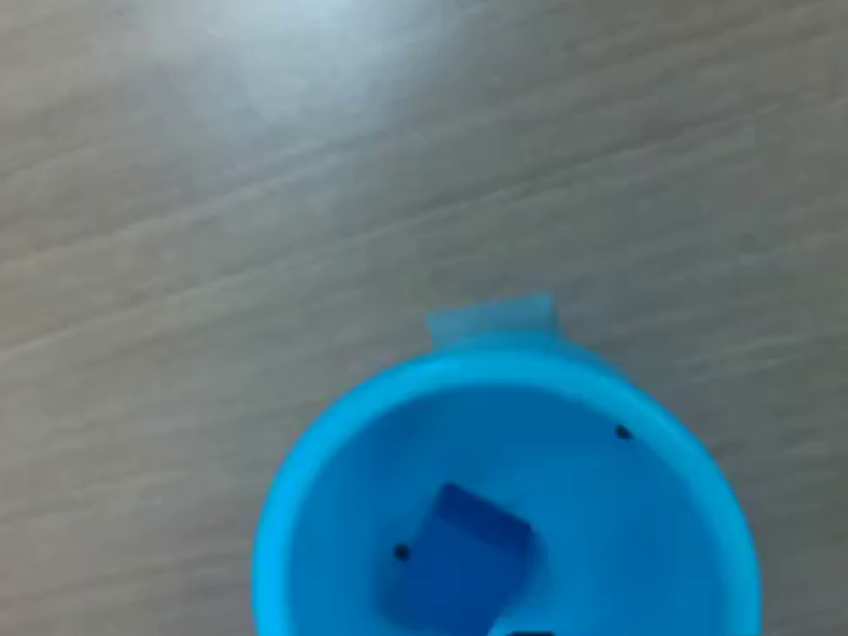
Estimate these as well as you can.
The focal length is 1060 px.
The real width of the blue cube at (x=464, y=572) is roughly 3 centimeters.
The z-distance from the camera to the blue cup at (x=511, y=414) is 27 centimeters.
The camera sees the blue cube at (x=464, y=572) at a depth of 25 centimeters.
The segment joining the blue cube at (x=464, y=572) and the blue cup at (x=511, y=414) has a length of 4 centimeters.
